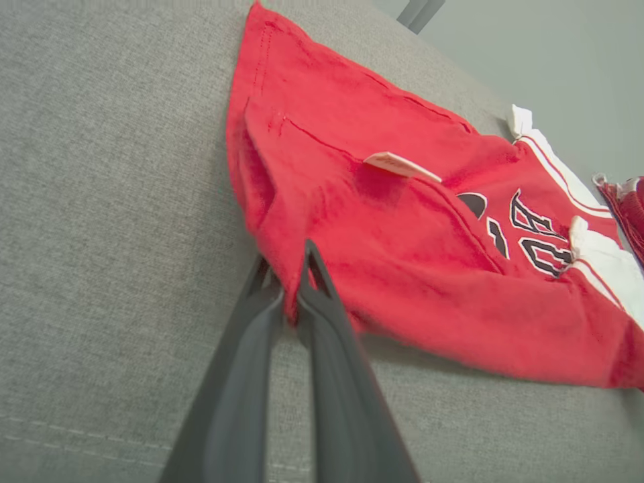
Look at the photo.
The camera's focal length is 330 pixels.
Is it more than 0.06 metres from the camera to the point at [19, 196]? Yes or no?
Answer:
Yes
Length of the straight line joining the point at [127, 461] and the point at [418, 408], in m? Use a full sentence.
Answer:
The direct distance between the point at [127, 461] and the point at [418, 408] works out to 0.129 metres.
Between the point at [543, 67] and the point at [418, 408], which is at greater depth? Use a full sentence.
Answer:
Checking the point at [543, 67] against the point at [418, 408], the farther from the camera turns out to be the point at [543, 67].
